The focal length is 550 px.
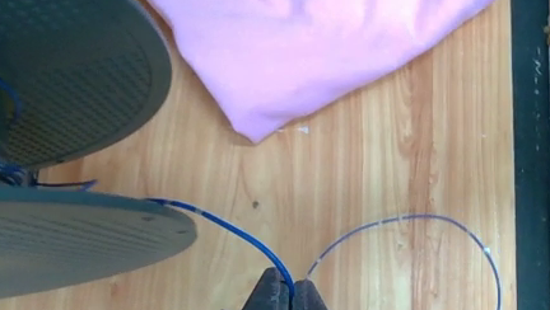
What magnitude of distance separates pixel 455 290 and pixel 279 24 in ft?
0.691

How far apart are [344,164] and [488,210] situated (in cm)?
10.2

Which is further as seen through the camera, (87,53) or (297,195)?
(297,195)

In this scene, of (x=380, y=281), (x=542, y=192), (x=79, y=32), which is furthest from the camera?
(x=542, y=192)

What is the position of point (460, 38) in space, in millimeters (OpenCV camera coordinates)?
(136, -85, 410)

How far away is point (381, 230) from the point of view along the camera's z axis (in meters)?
0.361

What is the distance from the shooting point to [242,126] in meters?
0.369

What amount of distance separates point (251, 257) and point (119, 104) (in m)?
0.179

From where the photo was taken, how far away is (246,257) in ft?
1.171

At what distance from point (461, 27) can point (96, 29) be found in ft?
1.045

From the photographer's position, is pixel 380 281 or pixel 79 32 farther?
pixel 380 281

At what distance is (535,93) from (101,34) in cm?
33.7

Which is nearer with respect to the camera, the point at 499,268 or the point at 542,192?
the point at 499,268

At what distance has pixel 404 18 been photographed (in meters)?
0.389

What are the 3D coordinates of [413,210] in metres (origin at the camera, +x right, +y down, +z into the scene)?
(0.093, 0.038, 0.366)

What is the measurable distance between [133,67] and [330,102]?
0.216 meters

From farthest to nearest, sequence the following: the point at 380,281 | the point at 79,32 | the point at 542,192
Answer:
the point at 542,192 > the point at 380,281 > the point at 79,32

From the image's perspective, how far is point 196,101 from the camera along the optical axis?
0.396m

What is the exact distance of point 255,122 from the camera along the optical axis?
370 mm

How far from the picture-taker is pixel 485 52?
1.331ft

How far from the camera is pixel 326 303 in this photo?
34.5cm

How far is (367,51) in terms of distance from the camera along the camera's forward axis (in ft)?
1.246

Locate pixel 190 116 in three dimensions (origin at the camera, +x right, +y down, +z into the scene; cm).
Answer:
(-5.9, -2.6, 39.2)
